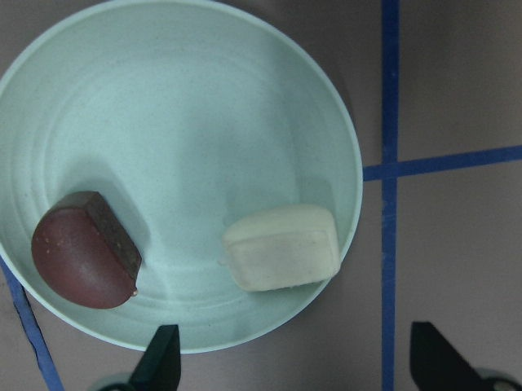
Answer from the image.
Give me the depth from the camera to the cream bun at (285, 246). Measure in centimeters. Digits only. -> 19.8
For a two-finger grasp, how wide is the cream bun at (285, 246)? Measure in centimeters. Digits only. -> 6.1
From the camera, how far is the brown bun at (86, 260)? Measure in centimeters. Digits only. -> 19.2
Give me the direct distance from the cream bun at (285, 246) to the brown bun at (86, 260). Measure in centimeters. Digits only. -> 10.2
